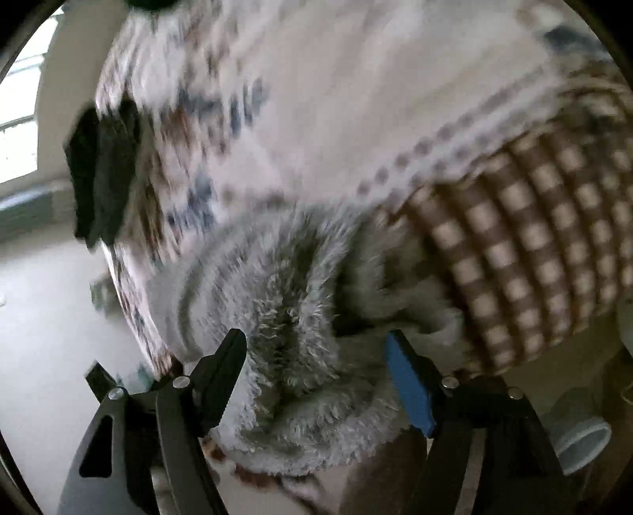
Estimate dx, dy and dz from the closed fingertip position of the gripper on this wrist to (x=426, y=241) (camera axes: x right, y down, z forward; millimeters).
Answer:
(87, -57, 52)

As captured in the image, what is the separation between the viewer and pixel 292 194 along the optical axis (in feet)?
0.782

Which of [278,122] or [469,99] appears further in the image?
[278,122]

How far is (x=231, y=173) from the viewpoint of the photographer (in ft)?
0.865

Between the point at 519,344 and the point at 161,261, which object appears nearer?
the point at 519,344

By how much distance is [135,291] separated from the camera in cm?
56.0

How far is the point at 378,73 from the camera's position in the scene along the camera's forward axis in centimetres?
15.9

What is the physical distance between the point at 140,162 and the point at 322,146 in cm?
40.4

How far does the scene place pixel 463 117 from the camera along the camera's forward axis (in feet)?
0.456

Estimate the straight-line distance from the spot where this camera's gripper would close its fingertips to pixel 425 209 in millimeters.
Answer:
128

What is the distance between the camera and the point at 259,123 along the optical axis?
0.734ft

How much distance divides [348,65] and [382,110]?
0.185ft

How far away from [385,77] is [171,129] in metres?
0.339

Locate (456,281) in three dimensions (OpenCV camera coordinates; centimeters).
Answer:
(11.5, 1.1, 17.7)

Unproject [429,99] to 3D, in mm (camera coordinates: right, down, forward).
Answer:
(94, -140, 149)

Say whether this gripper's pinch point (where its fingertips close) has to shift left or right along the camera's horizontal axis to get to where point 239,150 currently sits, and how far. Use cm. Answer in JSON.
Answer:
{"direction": "left", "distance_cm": 9.0}

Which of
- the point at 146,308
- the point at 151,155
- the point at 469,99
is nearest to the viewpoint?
the point at 469,99

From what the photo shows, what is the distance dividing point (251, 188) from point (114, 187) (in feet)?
1.184

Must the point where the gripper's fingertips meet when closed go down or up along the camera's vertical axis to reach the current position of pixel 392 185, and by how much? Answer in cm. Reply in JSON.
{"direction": "up", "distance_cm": 10.5}

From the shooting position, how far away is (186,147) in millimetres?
290

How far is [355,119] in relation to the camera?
0.607 feet

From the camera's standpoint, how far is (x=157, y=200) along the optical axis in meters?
0.364

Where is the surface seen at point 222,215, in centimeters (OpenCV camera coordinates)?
(-12.0, -6.7, 28.9)

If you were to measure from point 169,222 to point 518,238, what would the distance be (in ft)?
1.540

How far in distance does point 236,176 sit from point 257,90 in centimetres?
10.5

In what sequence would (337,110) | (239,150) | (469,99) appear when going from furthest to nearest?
(239,150) > (337,110) > (469,99)

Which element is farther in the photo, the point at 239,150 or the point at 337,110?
the point at 239,150
